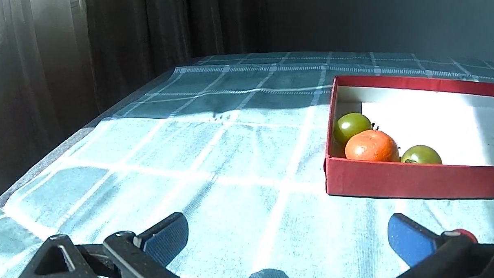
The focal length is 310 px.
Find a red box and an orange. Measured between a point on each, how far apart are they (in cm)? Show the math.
Red box: at (490, 130), depth ~ 29.4 cm
Orange: at (370, 145), depth ~ 22.5 cm
Gap in the image plane ~ 17.1 cm
Depth gap = 29.4 - 22.5 = 6.9 cm
Straight-line distance = sqrt(gap in the image plane**2 + depth gap**2) = sqrt(17.1**2 + 6.9**2) = 18.4 cm
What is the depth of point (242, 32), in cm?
117.7
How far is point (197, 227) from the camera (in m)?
0.20
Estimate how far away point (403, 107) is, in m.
0.35
